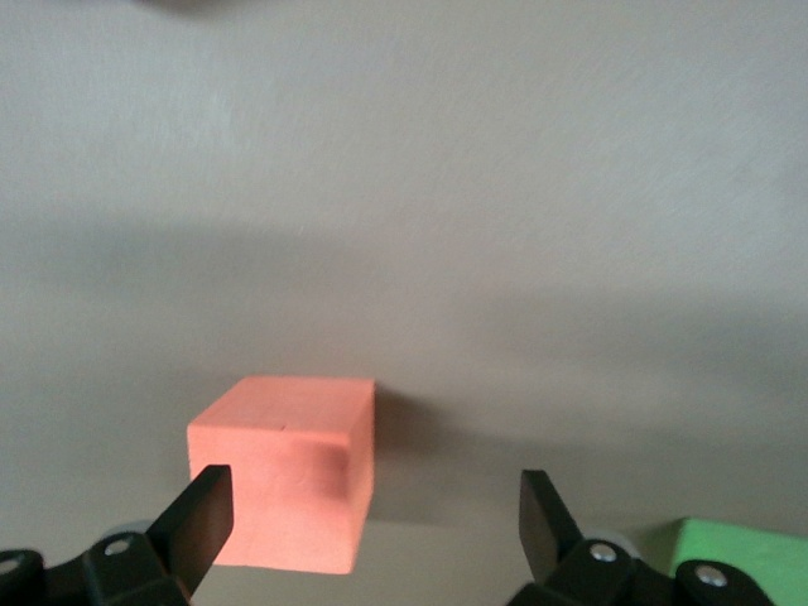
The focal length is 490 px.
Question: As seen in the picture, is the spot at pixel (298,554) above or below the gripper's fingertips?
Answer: below

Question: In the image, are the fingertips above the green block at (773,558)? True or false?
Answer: true

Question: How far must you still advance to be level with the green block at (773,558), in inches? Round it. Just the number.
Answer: 2

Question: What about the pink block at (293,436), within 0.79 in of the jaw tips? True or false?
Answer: false

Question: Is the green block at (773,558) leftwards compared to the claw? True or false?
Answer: false

